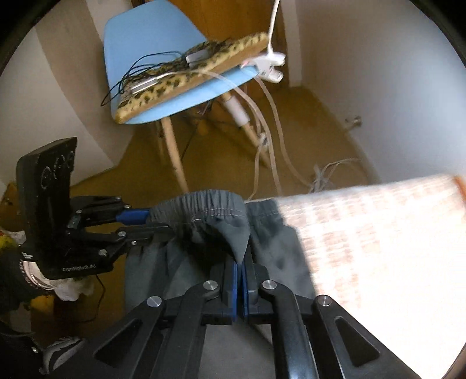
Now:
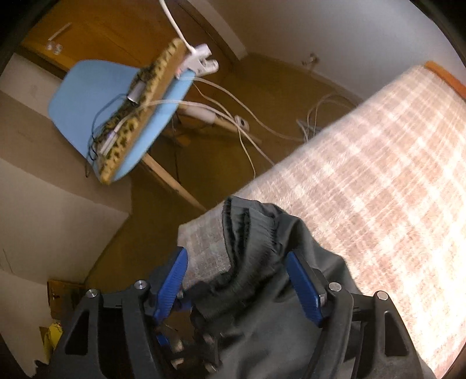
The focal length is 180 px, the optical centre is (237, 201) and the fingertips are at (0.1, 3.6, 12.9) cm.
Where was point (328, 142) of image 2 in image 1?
[356, 200]
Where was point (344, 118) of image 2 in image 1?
[374, 186]
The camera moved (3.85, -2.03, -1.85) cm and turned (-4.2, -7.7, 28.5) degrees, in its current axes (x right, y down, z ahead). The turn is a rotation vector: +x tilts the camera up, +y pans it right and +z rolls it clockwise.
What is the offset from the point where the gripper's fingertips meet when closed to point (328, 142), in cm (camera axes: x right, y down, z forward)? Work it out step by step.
In image 1: (356, 200)
Lens distortion: too large to triangulate
Depth ≈ 16.7 cm
Right of the camera ≈ 9.7 cm
Down from the camera ≈ -6.2 cm
Offset = (right, down, depth) - fingertips = (9.7, -6.2, 16.7) - (0.1, 3.6, 12.9) = (9.6, -9.8, 3.8) cm
Between the fingers? no
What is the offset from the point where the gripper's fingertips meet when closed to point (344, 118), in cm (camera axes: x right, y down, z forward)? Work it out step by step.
In image 1: (374, 186)
Lens distortion: too large to triangulate
Depth ≈ 16.4 cm
Right of the camera ≈ 12.4 cm
Down from the camera ≈ -9.6 cm
Offset = (right, down, depth) - fingertips = (12.4, -9.6, 16.4) - (0.1, 3.6, 12.9) = (12.3, -13.2, 3.5) cm
Between the fingers? no
